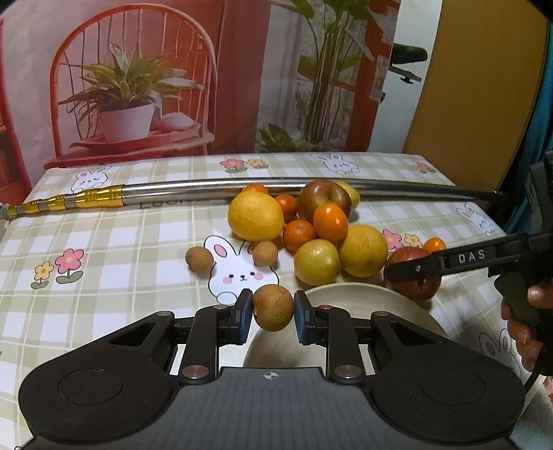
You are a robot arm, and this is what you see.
Along the viewing direction, how far away is the cream plate seen at (349, 297)? In centimeters, please.
=> 23.0 centimeters.
Please give distance of the cream plate seen at (349, 297) from the small brown round fruit seen at (273, 310). In centimeters, please.
=> 11.7 centimeters.
How far is the metal pole seen at (277, 185) to the surface at (221, 160)? In centimeters, please.
=> 14.9 centimeters.
